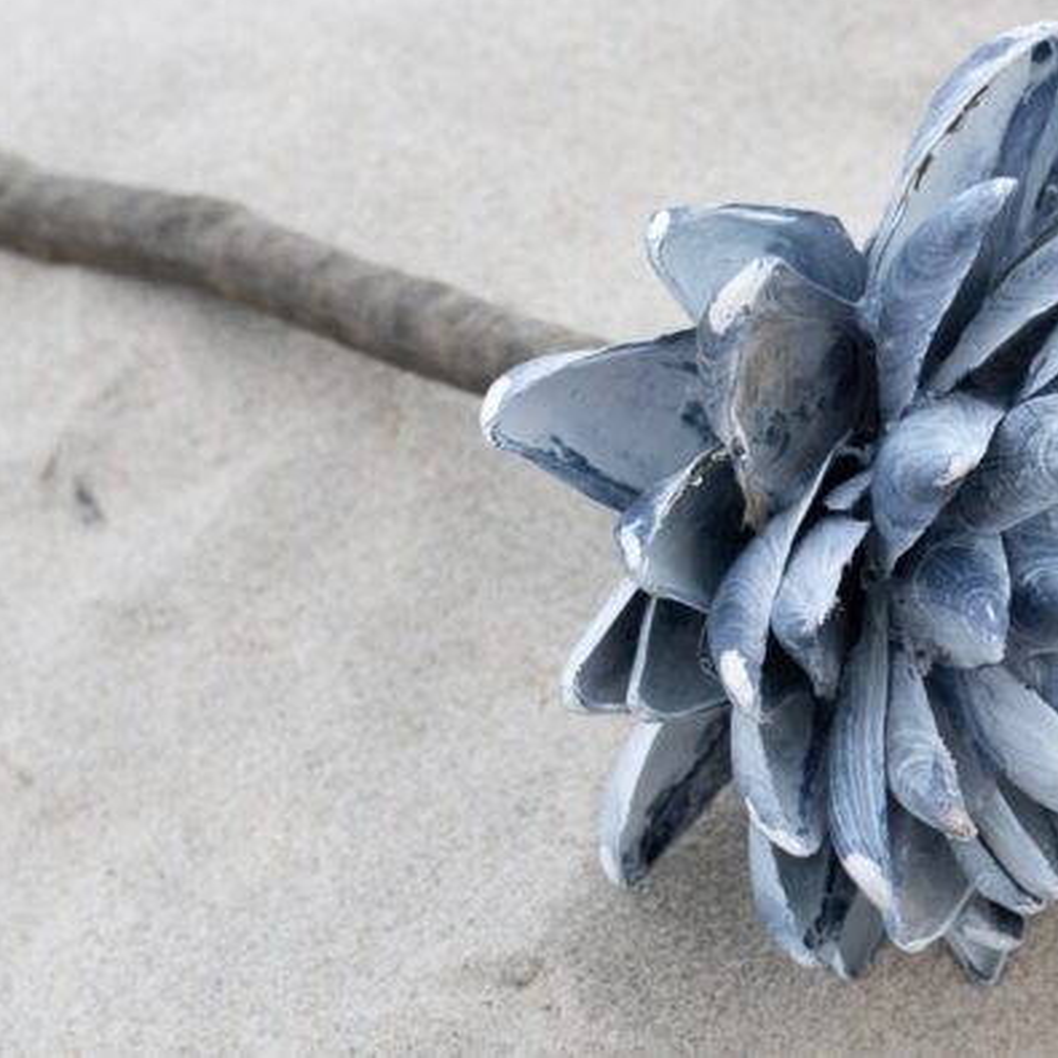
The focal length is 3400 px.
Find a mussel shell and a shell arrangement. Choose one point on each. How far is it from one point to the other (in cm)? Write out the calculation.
Mussel shell: at (925, 287), depth ≈ 64.1 cm
Shell arrangement: at (989, 531), depth ≈ 63.3 cm
Gap across the image ≈ 4.7 cm
Depth gap = 64.1 - 63.3 = 0.8 cm
Straight-line distance = sqrt(gap across the image^2 + depth gap^2) = sqrt(4.7^2 + 0.8^2) = 4.8 cm
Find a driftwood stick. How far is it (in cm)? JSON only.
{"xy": [92, 223], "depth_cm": 93.2}
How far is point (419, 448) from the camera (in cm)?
87.5
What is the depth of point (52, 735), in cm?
82.3
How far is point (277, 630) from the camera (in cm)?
83.6
